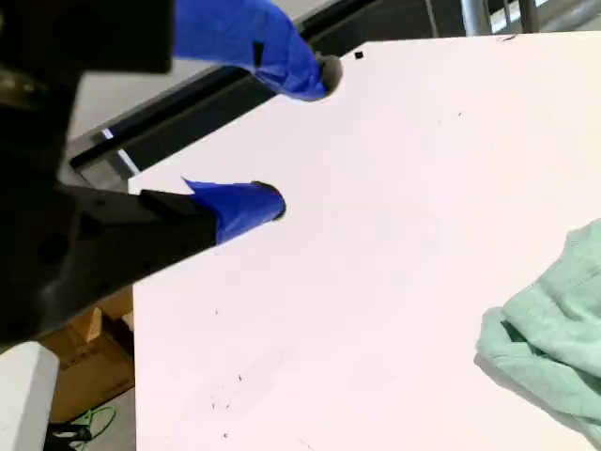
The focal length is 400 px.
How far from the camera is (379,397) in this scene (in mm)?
216

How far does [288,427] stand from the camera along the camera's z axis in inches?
9.27

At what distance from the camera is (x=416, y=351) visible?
0.735 feet

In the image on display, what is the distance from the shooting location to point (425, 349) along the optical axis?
0.223 metres

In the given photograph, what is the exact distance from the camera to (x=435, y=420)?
0.195 m

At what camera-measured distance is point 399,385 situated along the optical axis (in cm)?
21.5

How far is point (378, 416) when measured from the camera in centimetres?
21.0
